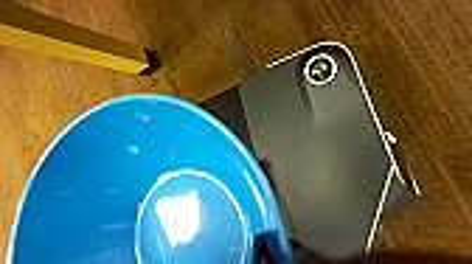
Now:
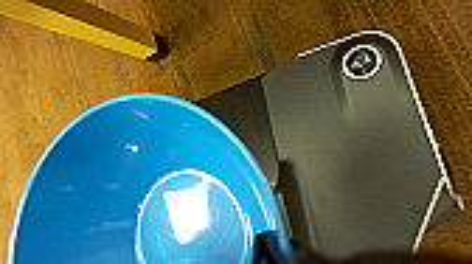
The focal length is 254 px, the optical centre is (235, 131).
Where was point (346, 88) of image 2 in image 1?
[310, 94]
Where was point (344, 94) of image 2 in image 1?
[308, 99]
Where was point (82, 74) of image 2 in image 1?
[80, 90]
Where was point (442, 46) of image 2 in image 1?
[403, 48]
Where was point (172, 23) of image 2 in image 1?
[162, 39]
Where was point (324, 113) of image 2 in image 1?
[292, 117]
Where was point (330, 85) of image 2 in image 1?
[296, 92]
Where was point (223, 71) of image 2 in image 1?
[210, 81]
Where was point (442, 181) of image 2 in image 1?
[392, 169]
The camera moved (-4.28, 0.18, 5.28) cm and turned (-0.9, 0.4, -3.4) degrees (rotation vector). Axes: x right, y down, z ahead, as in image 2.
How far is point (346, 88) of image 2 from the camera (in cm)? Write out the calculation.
Same point in image 1: (310, 94)
Lens distortion: small
Corrected for the turn = (310, 94) rotated by (0.9, -0.4, 3.4) degrees = (310, 94)
Parallax in x = 310 - 346 = -36 px
Pixels from centre = 310 - 235 = 75 px
Depth = (focal length · move right - pixels from centre · move ahead) / parallax = (254 · (-4.28) - 75 · 5.28) / (-36) = (-1087.12 - 396) / (-36) = -1483.12 / (-36) = 41.2 cm
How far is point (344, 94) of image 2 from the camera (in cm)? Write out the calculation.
Same point in image 1: (308, 99)
Lens distortion: small
Corrected for the turn = (308, 99) rotated by (0.9, -0.4, 3.4) degrees = (308, 99)
Parallax in x = 308 - 344 = -36 px
Pixels from centre = 308 - 235 = 73 px
Depth = (focal length · move right - pixels from centre · move ahead) / parallax = (254 · (-4.28) - 73 · 5.28) / (-36) = (-1087.12 - 385.44) / (-36) = -1472.56 / (-36) = 40.9 cm
